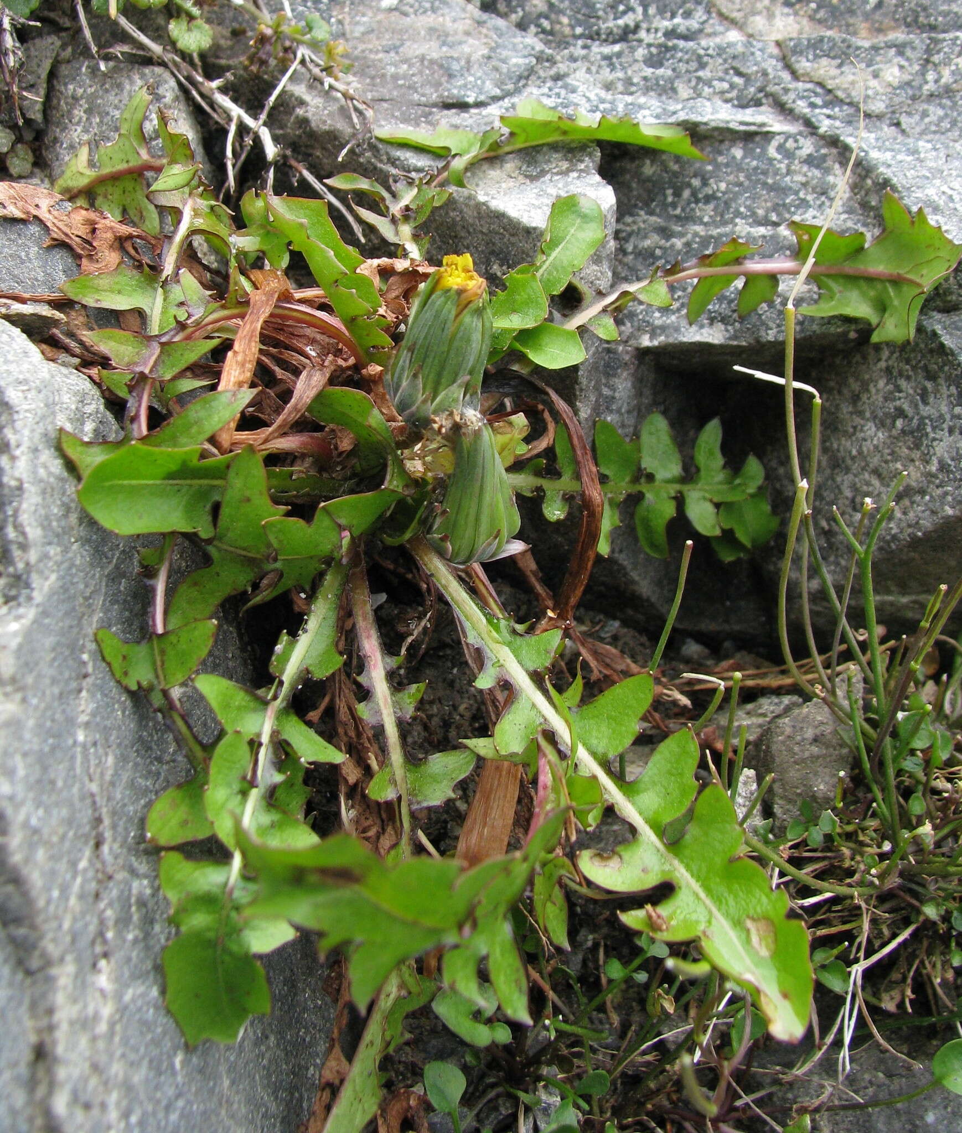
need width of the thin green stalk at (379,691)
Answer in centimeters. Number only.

0.2

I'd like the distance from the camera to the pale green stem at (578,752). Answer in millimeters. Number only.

150

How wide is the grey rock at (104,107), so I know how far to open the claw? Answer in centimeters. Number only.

2.0

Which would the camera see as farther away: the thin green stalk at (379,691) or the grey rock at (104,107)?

grey rock

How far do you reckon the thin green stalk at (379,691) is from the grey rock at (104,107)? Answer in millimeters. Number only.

99

